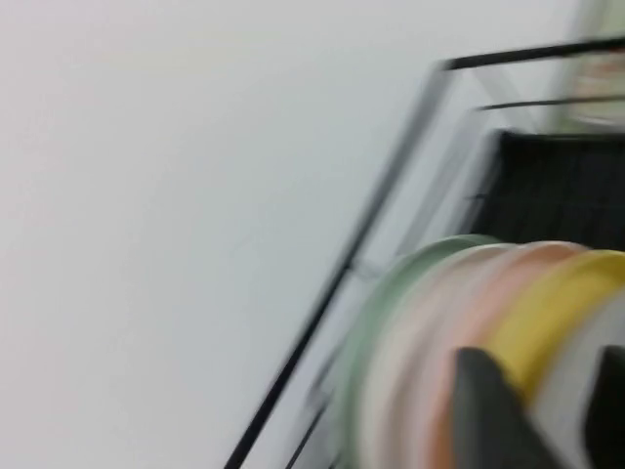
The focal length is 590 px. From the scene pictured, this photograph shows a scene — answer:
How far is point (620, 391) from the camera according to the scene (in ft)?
0.33

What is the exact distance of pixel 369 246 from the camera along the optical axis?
0.48 metres

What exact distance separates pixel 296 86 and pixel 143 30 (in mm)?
109

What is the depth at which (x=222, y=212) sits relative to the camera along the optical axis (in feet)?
1.31

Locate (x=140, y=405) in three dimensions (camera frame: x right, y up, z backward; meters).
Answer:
(-0.112, -0.108, -0.394)

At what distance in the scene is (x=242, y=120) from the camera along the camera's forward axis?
0.40m

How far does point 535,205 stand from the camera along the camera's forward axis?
50.0cm

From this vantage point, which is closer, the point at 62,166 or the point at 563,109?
the point at 62,166

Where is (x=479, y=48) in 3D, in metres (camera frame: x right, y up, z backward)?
(0.145, 0.167, -0.508)

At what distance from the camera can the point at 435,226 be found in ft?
1.70

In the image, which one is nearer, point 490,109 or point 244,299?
point 244,299

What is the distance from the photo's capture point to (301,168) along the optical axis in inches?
16.79

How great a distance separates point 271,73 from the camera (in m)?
0.40

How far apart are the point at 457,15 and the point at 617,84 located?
15.8cm

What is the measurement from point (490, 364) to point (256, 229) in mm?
322

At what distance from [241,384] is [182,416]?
0.157ft

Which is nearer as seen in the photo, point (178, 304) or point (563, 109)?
point (178, 304)
